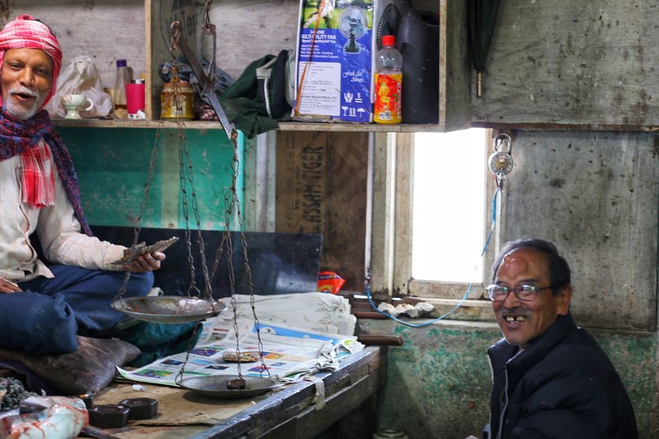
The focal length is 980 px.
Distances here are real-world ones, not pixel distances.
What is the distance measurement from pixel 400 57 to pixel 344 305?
3.38ft

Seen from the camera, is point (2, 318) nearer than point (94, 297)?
Yes

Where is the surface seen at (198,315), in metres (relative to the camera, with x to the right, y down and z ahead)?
(-0.39, 0.29, 2.95)

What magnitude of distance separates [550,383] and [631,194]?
54.0 inches

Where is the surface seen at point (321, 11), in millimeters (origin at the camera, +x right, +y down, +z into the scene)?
(-30, -771, 3643)

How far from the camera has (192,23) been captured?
13.5 feet

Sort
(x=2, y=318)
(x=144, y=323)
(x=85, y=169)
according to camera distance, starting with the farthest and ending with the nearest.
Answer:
(x=85, y=169) → (x=144, y=323) → (x=2, y=318)

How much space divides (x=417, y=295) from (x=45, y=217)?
5.19 feet

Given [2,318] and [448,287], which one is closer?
[2,318]

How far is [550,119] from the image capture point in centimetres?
390

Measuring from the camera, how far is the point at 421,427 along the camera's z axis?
4151 millimetres

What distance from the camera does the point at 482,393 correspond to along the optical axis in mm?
4045

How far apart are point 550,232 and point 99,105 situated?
1.90 meters

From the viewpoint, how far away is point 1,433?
2.49 m

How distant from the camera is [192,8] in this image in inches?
161

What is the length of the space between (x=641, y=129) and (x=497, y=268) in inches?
42.7

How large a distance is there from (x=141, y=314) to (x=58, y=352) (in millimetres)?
423

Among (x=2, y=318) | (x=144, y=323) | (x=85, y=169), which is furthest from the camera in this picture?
(x=85, y=169)

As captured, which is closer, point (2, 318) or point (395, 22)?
point (2, 318)

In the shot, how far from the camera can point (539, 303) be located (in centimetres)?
299

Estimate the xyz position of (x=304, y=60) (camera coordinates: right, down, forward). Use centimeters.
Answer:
(-9, -59, 366)

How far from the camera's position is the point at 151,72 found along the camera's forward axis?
3761 mm

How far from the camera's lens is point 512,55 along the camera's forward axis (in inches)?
154
